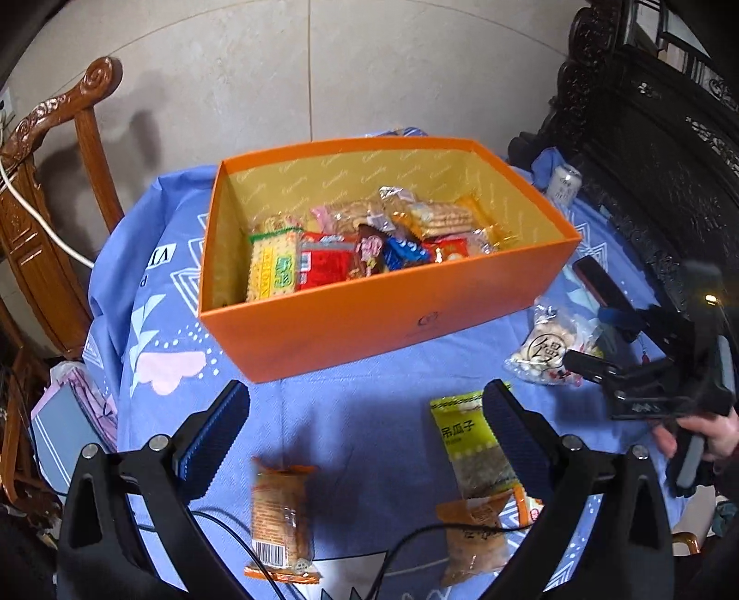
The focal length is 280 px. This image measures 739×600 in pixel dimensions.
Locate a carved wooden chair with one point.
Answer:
(31, 225)

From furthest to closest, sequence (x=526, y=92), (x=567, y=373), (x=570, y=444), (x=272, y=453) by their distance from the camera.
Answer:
(x=526, y=92), (x=567, y=373), (x=272, y=453), (x=570, y=444)

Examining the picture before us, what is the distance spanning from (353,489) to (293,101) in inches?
20.52

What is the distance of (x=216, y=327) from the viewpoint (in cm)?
15.5

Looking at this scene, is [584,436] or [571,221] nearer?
[584,436]

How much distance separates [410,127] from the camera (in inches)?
17.62

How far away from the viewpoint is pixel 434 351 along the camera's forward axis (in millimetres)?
271

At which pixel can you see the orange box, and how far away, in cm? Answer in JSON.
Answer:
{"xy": [393, 314], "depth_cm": 20.6}

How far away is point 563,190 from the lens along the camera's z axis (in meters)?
0.421

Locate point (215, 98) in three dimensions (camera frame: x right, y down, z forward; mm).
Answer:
(-241, -330, 317)

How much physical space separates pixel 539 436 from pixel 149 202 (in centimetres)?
50.3

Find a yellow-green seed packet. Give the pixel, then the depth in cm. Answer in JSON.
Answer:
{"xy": [467, 443], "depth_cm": 20.2}

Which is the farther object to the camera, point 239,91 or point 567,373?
point 239,91

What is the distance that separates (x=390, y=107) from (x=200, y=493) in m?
0.543

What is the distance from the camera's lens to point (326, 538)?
0.165m

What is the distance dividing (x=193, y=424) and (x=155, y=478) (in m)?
0.026

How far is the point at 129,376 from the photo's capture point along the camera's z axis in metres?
0.267

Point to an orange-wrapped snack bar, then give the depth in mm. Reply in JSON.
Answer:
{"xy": [280, 517], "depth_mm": 157}

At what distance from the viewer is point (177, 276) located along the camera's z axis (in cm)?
30.8

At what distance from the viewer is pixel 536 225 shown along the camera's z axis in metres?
0.275

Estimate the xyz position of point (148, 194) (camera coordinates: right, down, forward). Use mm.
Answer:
(-340, -173, 324)
